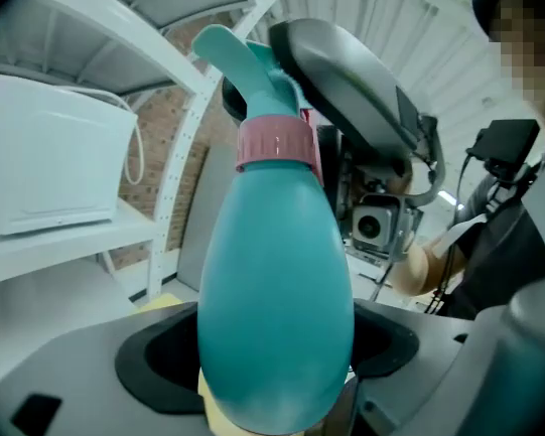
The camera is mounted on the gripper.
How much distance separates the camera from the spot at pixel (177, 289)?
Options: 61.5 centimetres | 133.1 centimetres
133.1 centimetres
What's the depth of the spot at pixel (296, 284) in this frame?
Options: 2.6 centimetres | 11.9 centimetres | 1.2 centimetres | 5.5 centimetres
5.5 centimetres
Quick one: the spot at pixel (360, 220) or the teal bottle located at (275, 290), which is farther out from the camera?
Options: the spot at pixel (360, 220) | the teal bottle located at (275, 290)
the spot at pixel (360, 220)
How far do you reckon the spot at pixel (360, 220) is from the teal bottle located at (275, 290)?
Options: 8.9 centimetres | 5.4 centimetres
8.9 centimetres
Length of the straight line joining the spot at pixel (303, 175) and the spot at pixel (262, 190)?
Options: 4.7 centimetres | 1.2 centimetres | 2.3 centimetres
2.3 centimetres
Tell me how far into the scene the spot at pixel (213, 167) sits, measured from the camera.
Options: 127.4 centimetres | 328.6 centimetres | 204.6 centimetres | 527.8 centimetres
127.4 centimetres
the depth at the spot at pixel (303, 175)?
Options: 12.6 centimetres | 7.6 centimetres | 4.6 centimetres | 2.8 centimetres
7.6 centimetres
